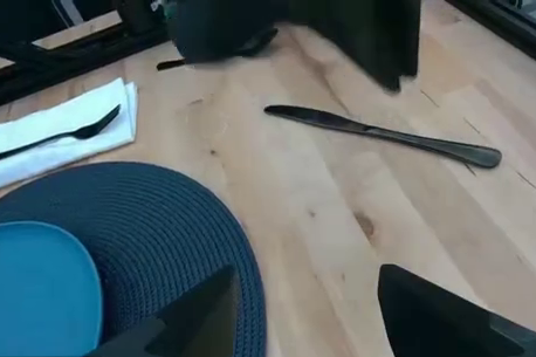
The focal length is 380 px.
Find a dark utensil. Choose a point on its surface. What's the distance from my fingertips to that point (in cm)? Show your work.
Where the fingertips would meet: pixel (308, 277), depth ≈ 10.9 cm
Dark utensil: pixel (476, 156), depth ≈ 30.5 cm
Ahead = object depth - fingertip depth = 30.5 - 10.9 = 19.6 cm
Right of the fingertips ≈ 15.5 cm
Down from the fingertips ≈ -6.4 cm
Straight-line distance = sqrt(ahead^2 + right^2 + down^2) = sqrt(19.6^2 + 15.5^2 + (-6.4)^2) = 25.8 cm
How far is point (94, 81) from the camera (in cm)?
53.0
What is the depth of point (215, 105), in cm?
43.0
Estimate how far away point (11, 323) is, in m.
0.306
